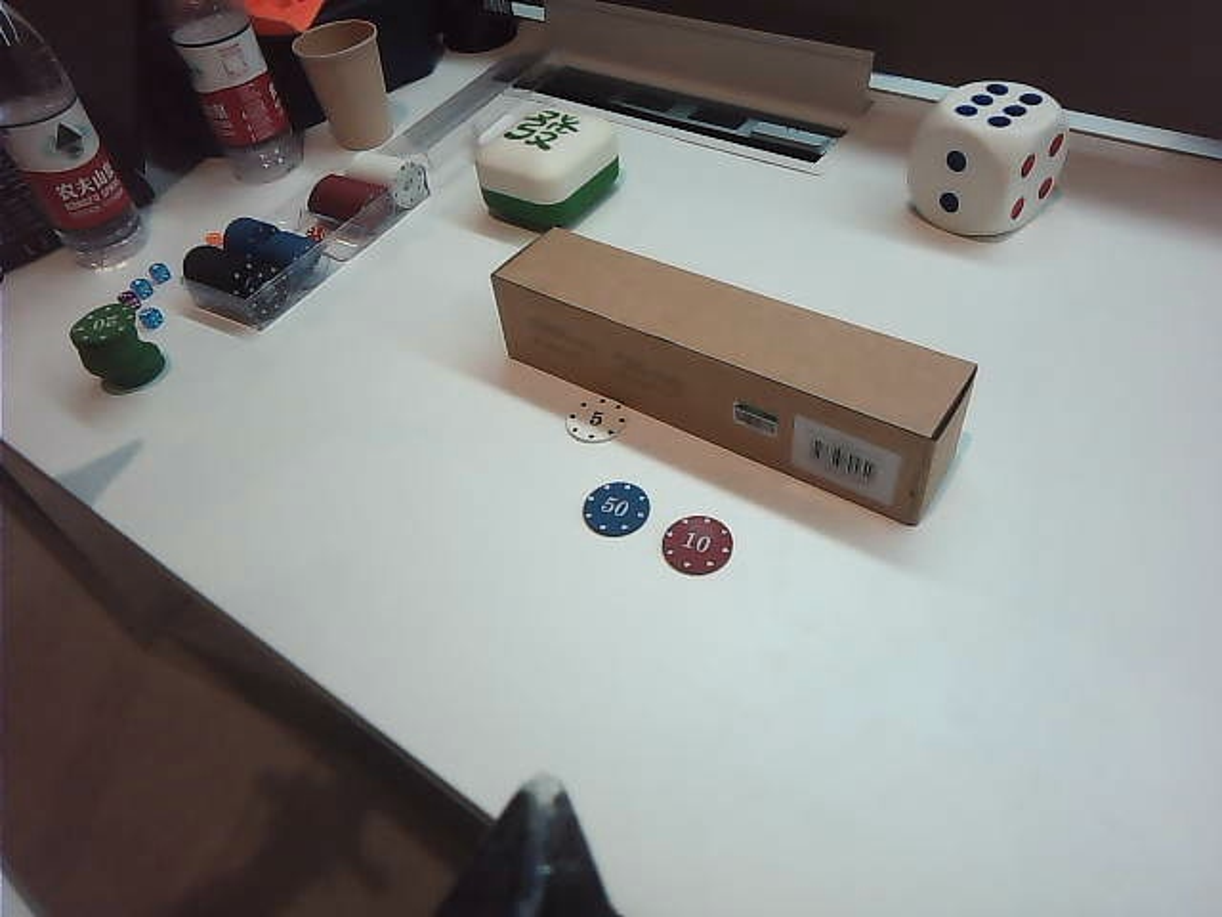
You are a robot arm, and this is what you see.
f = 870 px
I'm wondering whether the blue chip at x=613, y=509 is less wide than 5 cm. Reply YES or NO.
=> YES.
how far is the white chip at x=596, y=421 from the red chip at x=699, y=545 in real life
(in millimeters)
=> Around 117 mm.
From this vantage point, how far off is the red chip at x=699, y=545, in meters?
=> Around 0.474 m.
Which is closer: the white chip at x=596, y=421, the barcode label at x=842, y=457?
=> The barcode label.
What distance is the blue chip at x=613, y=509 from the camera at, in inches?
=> Around 19.6 in.
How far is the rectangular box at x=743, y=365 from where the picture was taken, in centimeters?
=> Around 47.2 cm.
